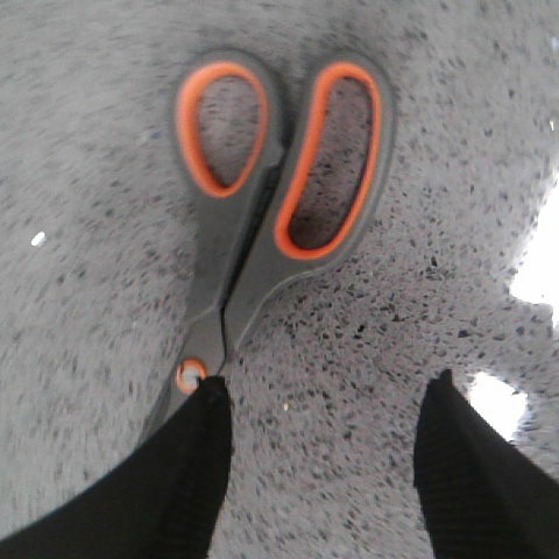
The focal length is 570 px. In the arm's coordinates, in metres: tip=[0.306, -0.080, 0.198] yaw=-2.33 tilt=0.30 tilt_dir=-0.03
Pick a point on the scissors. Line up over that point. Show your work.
Scissors: at (245, 264)
Spot straight below the gripper: (368, 321)
Gap right in the image ≈ -0.042 m
Gap up in the image ≈ 0.018 m
Image right, in the arm's axes = (cos(yaw), sin(yaw)) = (cos(-2.33), sin(-2.33)) = (-0.688, -0.725)
Image up, in the arm's axes = (-sin(yaw), cos(yaw)) = (0.725, -0.688)
Move = gap right × image right + gap up × image up = -0.042 × (-0.688, -0.725) + 0.018 × (0.725, -0.688) = (0.042, 0.018) m
Goal = tip + move = (0.306, -0.080) + (0.042, 0.018) = (0.348, -0.062) m
Distance to move = √(0.042² + 0.018²) = 0.046 m
Already lined up (within 0.02 m)? 0.046 ≥ 0.02, so no
